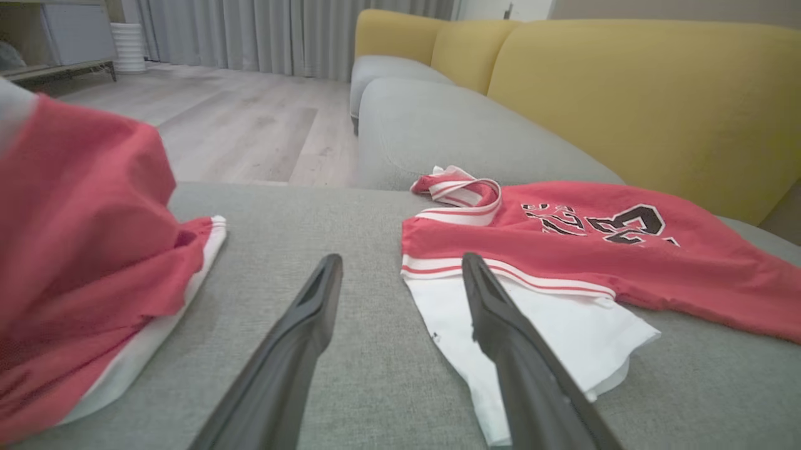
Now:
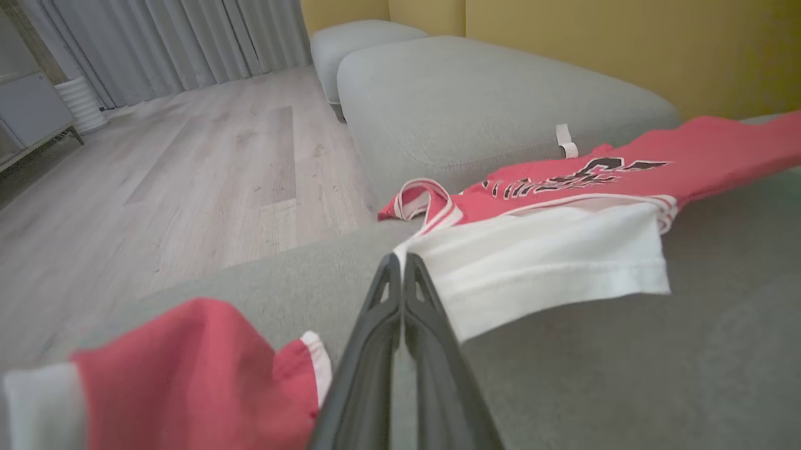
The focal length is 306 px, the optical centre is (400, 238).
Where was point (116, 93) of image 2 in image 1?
[164, 50]
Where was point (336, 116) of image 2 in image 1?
[353, 129]
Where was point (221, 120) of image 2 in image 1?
[249, 101]
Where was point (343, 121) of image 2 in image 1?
[356, 134]
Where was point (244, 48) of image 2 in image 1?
[295, 50]
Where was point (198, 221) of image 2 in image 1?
[190, 174]
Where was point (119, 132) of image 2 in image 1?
[152, 82]
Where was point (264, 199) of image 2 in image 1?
[259, 174]
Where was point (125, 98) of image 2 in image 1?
[171, 57]
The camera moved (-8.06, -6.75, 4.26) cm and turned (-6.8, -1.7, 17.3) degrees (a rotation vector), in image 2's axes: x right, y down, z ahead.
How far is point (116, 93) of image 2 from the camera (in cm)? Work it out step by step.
In image 1: (164, 50)
Lens distortion: too large to triangulate
Depth ≈ 260.9 cm
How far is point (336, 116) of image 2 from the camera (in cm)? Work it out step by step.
In image 1: (353, 129)
Lens distortion: small
With the camera's turn undone = (353, 129) rotated by (6.8, 1.7, -17.3) degrees = (323, 106)
Parallax in x = 323 − 336 = -13 px
Pixels from centre = 323 − 400 = -77 px
Depth = (focal length × move right − pixels from centre × move ahead) / parallax = (306 × (-8.06) − (-77) × 4.26) / (-13) = (-2466.36 − (-328.02)) / (-13) = -2138.34 / (-13) = 164.5 cm
